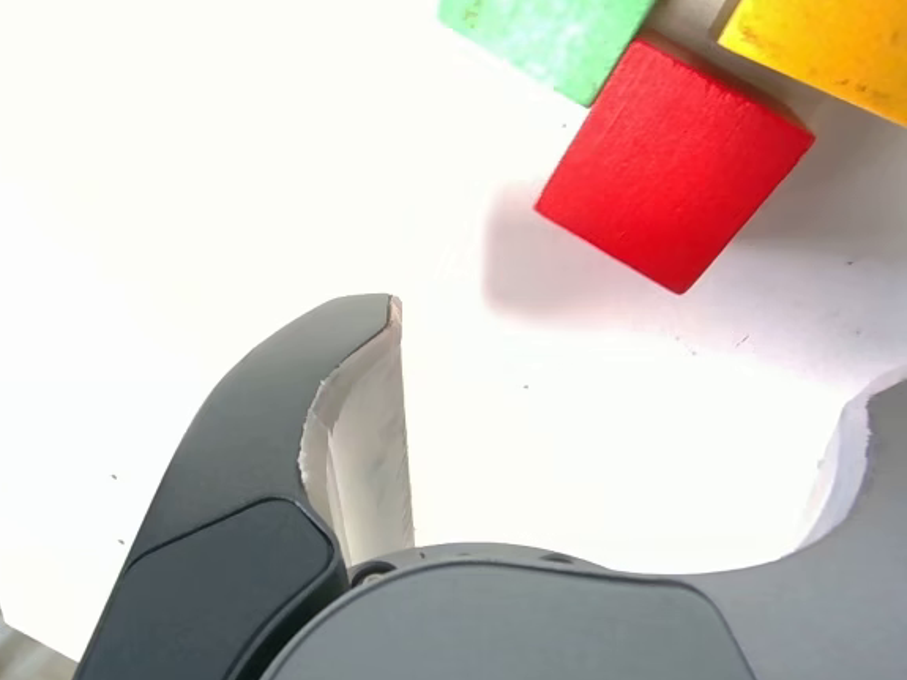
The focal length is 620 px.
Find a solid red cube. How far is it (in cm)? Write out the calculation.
Pixel: (677, 155)
Edge pixels: (588, 117), (752, 214)
Apparent size = sqrt((752 - 588)^2 + (214 - 117)^2) = 191 px
Actual size ≈ 4.0 cm
Depth = focal length * actual size / apparent size = 620 * 4.0 / 191 = 13.0 cm
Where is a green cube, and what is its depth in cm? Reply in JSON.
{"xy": [562, 29], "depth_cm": 12.3}
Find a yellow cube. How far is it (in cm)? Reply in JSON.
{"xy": [832, 33], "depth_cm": 10.9}
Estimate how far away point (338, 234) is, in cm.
21.1
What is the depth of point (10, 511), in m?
0.408
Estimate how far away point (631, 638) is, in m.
0.053
